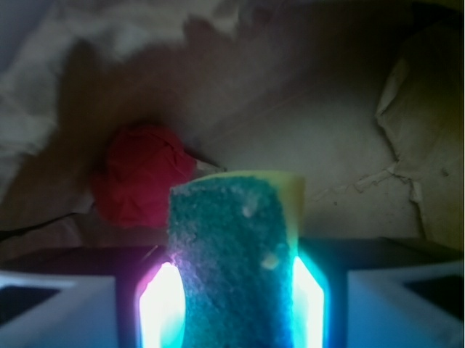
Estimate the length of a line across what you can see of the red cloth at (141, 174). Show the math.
Real span: about 5.8 cm
Edge pixels: (116, 224), (166, 128)
Apparent span = sqrt((166 - 116)^2 + (224 - 128)^2) = 108 px
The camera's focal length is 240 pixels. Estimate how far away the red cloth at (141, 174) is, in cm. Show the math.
Distance from the camera = focal length * real span / apparent span = 240 * 5.8 / 108 = 12.9 cm
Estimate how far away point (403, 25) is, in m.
0.12
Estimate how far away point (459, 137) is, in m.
0.12
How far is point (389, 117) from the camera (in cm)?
12.3
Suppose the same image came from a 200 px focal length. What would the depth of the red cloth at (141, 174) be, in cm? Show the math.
Distance from the camera = focal length * real span / apparent span = 200 * 5.8 / 108 = 10.7 cm
